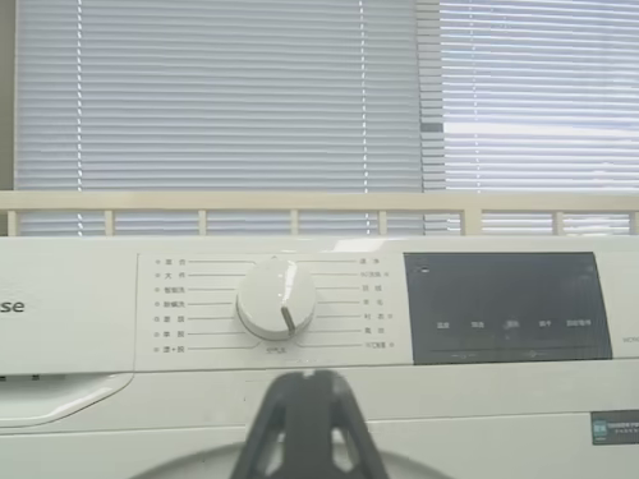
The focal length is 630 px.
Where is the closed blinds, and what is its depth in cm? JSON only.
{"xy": [225, 19], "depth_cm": 137.4}
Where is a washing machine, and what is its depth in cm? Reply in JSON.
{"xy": [19, 428], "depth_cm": 38.9}
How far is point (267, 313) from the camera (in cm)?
40.2
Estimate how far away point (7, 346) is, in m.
0.40
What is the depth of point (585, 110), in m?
1.43
